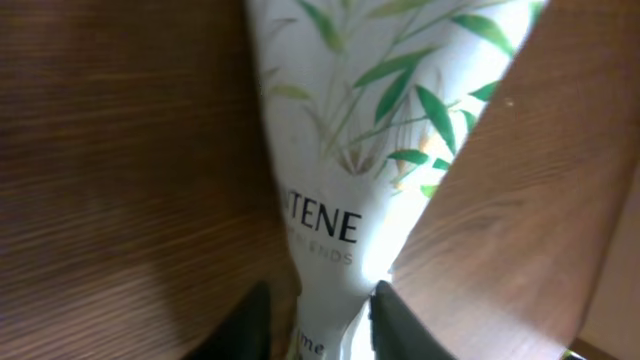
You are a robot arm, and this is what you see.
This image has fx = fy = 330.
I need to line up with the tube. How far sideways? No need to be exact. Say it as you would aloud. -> Sixteen millimetres right.
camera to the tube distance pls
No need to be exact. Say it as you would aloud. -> Seventy-six millimetres.
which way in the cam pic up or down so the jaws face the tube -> Up.
